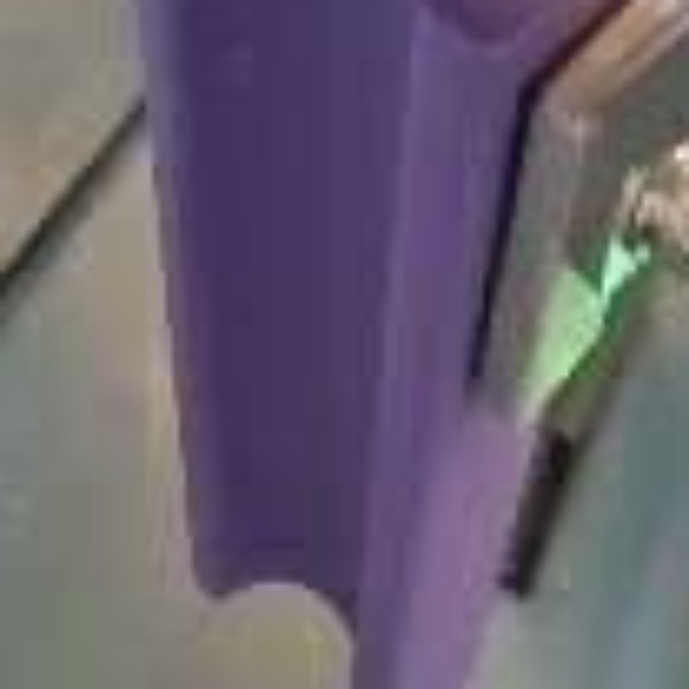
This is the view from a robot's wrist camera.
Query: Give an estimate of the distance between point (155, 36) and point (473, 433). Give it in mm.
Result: Best guess: 67 mm.
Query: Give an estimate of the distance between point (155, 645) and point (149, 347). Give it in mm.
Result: Best guess: 97 mm.
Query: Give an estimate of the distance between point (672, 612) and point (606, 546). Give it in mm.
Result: Best guess: 28 mm.
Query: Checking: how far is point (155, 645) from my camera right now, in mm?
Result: Maybe 351 mm.
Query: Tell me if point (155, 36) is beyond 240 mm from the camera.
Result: No
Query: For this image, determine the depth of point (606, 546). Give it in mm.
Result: It's about 377 mm away.
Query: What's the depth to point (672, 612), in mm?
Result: I'd say 366 mm.
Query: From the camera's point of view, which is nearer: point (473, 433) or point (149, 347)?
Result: It looks like point (473, 433) is nearer.
